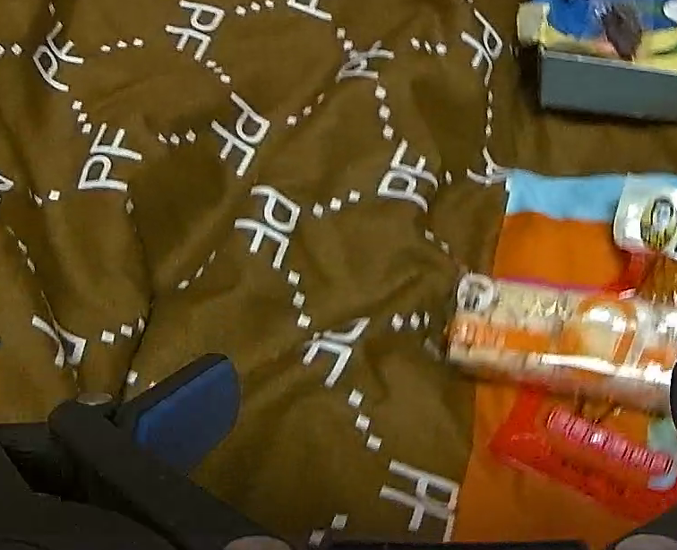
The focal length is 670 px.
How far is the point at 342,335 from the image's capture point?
9.64 inches

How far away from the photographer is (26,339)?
0.198 metres

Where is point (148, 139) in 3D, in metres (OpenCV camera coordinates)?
(-0.085, -0.057, 0.281)

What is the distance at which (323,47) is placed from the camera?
340 mm

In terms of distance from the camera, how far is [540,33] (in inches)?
13.36

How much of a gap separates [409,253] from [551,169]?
0.126m

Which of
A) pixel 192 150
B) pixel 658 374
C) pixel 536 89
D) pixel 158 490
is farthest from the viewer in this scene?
pixel 536 89

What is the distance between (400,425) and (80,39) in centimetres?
24.1

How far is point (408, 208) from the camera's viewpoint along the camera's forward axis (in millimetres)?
287

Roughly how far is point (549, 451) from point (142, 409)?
0.173 meters

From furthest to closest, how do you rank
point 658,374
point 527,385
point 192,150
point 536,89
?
1. point 536,89
2. point 192,150
3. point 527,385
4. point 658,374

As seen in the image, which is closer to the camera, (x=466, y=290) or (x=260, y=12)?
(x=466, y=290)

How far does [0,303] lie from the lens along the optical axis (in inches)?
7.86

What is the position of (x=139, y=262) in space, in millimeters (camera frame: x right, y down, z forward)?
(-80, -3, 262)

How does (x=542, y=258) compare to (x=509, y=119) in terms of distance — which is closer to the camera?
(x=542, y=258)

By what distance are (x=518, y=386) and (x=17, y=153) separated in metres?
0.230

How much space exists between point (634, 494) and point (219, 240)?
19.2 centimetres

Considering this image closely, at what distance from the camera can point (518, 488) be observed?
0.222m

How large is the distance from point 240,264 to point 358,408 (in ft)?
0.245

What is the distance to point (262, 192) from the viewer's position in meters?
0.278

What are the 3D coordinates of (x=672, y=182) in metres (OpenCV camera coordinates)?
(0.176, -0.047, 0.321)

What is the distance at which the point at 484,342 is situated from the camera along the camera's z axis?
24.4 centimetres
